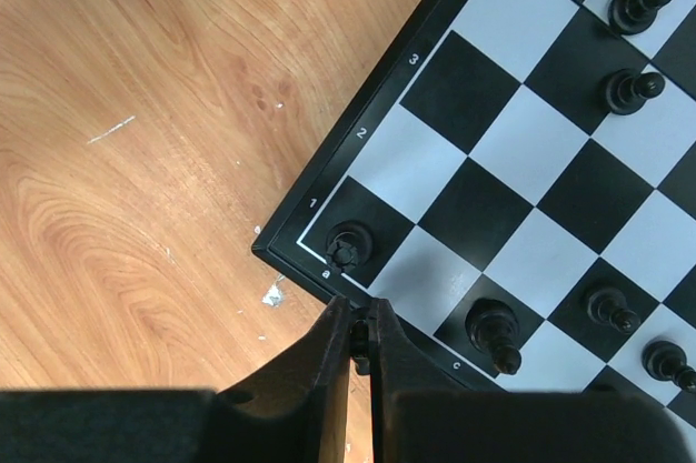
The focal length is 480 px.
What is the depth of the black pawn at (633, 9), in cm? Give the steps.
Physical size ≈ 1.7 cm
Opposite edges: (610, 13), (666, 5)
Apparent size = √((666 − 610)² + (13 − 5)²) = 57 px
Distance = focal length × physical size / apparent size = 480 × 1.7 / 57 = 14.3 cm
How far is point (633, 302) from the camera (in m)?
0.185
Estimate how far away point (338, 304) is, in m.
0.134
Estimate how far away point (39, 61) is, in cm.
18.9
